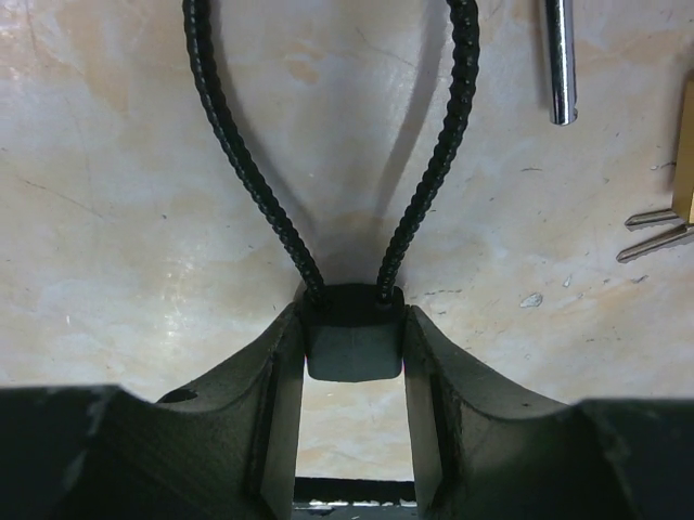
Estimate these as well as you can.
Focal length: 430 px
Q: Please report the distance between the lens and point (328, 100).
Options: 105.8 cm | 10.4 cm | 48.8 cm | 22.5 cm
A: 10.4 cm
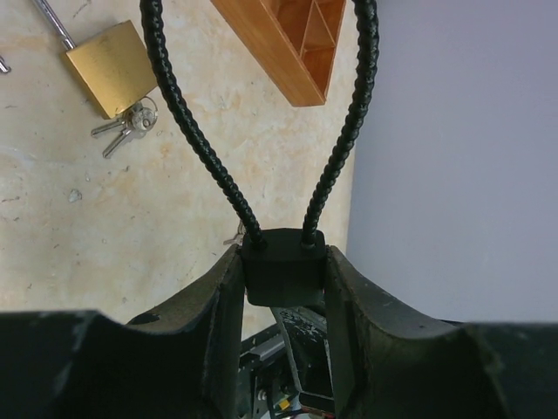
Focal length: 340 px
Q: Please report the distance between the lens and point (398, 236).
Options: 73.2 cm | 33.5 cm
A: 73.2 cm
